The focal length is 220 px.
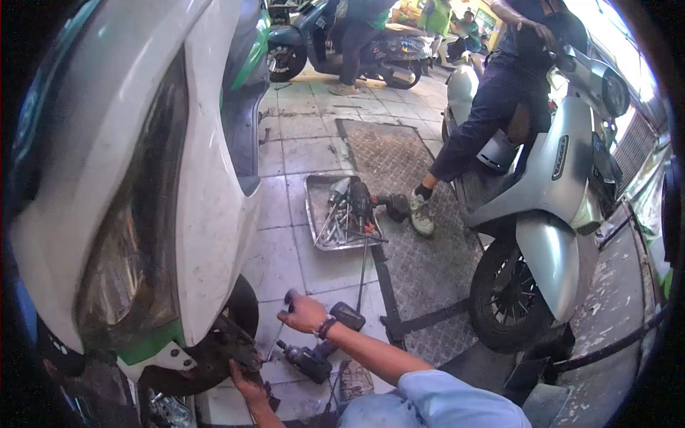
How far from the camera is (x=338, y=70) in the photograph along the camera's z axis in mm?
1725

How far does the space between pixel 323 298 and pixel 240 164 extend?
20.93 inches

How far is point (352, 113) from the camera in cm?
156.1

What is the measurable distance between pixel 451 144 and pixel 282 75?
5.653 ft

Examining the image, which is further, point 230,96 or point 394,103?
point 394,103

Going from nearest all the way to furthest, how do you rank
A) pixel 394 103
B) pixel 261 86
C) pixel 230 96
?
pixel 230 96 → pixel 261 86 → pixel 394 103

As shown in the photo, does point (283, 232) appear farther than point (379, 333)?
Yes

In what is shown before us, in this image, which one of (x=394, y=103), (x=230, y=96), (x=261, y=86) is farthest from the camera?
(x=394, y=103)

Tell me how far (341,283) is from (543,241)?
2.356 feet

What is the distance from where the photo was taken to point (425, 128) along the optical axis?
5.403 feet

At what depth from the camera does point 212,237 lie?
0.167 m

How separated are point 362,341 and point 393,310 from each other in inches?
15.70

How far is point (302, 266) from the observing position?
0.803 m

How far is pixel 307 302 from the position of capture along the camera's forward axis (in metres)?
0.500

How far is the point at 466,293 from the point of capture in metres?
0.832

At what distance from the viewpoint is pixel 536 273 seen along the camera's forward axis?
0.447 meters

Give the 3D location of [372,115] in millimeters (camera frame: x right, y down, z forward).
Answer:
(218, -747, 1586)

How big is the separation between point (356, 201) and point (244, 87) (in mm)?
650

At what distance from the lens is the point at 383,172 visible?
47.26 inches

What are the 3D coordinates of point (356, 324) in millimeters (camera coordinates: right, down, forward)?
(43, 373, 661)

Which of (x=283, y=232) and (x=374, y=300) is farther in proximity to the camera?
(x=283, y=232)

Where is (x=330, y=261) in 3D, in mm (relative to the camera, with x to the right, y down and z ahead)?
(-51, 189, 828)

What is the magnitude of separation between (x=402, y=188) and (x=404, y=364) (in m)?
0.912
